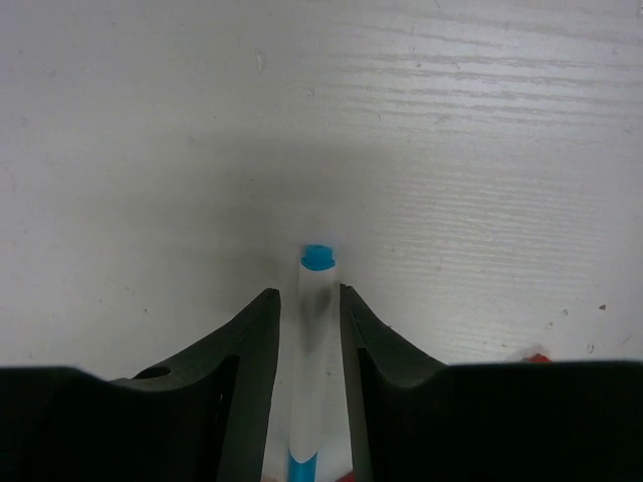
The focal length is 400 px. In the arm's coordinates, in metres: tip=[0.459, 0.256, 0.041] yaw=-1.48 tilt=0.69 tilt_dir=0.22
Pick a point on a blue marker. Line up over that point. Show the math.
Blue marker: at (315, 266)
Spot straight below the gripper: (311, 290)
Gap right in the image ≈ 0.003 m
Gap up in the image ≈ 0.010 m
Image right, in the arm's axes = (cos(yaw), sin(yaw)) = (cos(-1.48), sin(-1.48)) = (0.091, -0.996)
Image up, in the arm's axes = (-sin(yaw), cos(yaw)) = (0.996, 0.091)
Move = gap right * image right + gap up * image up = 0.003 * (0.091, -0.996) + 0.010 * (0.996, 0.091) = (0.010, -0.002) m
Goal = tip + move = (0.459, 0.256) + (0.010, -0.002) = (0.469, 0.254) m
Distance to move = sqrt(0.010^2 + (-0.002)^2) = 0.010 m
Lined up before the move (within 0.02 m)? 0.010 < 0.02, so yes
